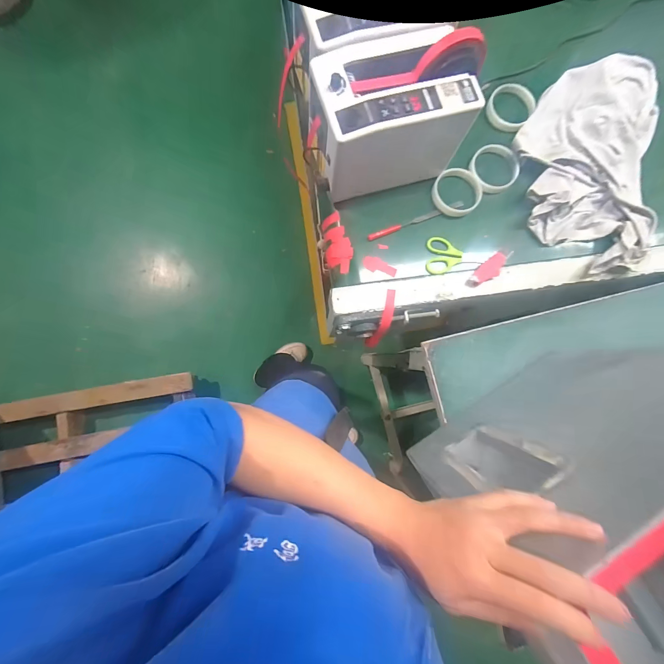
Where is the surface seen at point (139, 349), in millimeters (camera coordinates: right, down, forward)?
(-861, 77, 1378)

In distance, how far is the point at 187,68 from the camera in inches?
52.34

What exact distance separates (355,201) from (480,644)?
24.28 inches

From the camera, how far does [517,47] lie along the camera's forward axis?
60.1cm

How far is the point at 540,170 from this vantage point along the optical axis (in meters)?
0.538

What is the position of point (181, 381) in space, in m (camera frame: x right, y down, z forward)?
(-0.540, 0.178, 1.106)

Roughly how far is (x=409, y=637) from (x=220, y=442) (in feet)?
0.591

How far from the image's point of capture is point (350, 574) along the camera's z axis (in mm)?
200

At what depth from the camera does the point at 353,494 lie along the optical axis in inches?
10.59

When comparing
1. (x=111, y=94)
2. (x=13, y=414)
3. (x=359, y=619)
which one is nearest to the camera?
(x=359, y=619)

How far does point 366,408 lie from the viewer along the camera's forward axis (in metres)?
1.231

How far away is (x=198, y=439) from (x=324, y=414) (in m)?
0.280

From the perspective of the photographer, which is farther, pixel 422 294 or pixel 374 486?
pixel 422 294

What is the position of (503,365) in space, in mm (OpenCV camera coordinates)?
(291, 58, 524)

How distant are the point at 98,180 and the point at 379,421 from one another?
1.734 meters

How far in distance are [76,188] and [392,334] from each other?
166.5cm

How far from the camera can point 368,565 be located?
0.708 feet

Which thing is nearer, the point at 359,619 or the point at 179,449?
the point at 359,619

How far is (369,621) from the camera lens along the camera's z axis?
18.5cm

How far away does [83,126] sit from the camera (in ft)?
4.522

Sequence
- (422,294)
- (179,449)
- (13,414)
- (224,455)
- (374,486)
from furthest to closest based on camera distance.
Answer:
(13,414) > (422,294) > (374,486) > (224,455) > (179,449)

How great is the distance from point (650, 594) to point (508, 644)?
0.342m

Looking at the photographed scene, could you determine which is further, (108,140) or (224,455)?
(108,140)
